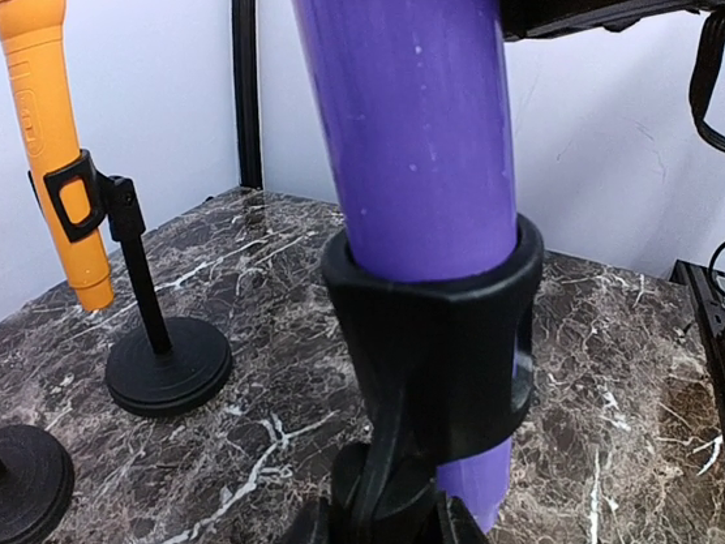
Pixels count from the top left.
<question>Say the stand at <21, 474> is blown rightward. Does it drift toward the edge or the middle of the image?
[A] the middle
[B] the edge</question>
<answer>A</answer>
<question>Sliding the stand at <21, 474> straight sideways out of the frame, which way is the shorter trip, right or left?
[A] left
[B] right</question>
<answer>A</answer>
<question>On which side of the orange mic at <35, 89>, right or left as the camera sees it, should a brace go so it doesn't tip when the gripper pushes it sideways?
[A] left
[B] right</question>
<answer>A</answer>
